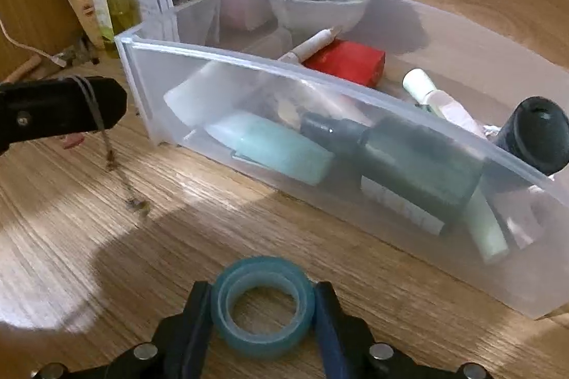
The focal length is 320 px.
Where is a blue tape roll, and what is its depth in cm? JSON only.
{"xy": [255, 340], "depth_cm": 10.5}
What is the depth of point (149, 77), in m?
0.148
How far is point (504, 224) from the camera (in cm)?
9.0
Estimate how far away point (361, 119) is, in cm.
10.0
